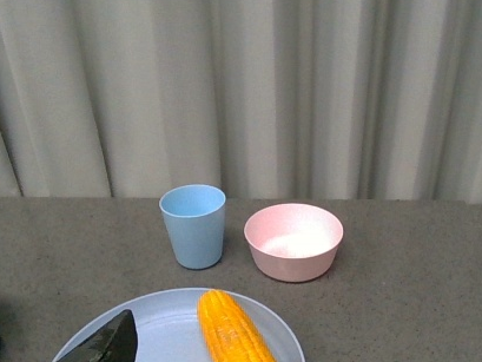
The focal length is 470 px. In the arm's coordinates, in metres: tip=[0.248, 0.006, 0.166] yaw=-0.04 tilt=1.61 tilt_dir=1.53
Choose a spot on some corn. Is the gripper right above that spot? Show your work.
Corn: pixel (244, 361)
Where the gripper would land: below the picture
Gap right in the picture ≈ -0.043 m
Gap up in the picture ≈ 0.206 m
Picture right, in the arm's axes = (cos(yaw), sin(yaw)) = (cos(-0.04), sin(-0.04)) = (0.999, -0.040)
Picture up, in the arm's axes = (-sin(yaw), cos(yaw)) = (0.040, 0.999)
Move = gap right * picture right + gap up * picture up = -0.043 * (0.999, -0.040) + 0.206 * (0.040, 0.999) = (-0.035, 0.208) m
New position = tip + move = (0.248, 0.006) + (-0.035, 0.208) = (0.213, 0.214) m
Distance to move = sqrt((-0.035)^2 + 0.208^2) = 0.211 m
Lined up (within 0.02 m)? 0.211 >= 0.02, so no
